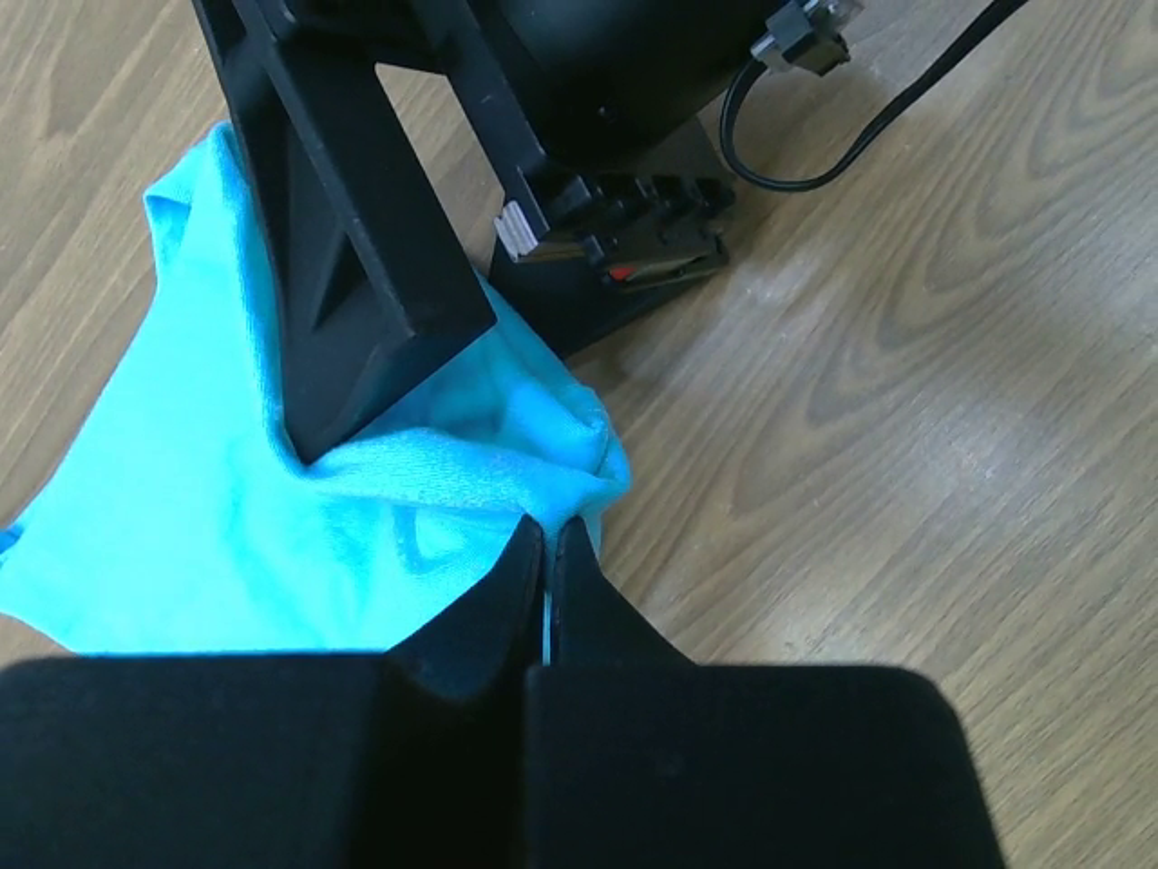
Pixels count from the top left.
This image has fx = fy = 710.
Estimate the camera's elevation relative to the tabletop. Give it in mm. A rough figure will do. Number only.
221

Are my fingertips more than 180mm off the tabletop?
Nope

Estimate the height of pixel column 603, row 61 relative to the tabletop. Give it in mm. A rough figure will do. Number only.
100

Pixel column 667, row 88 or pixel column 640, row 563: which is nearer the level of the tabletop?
pixel column 640, row 563

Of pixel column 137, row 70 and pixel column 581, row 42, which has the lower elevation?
pixel column 137, row 70

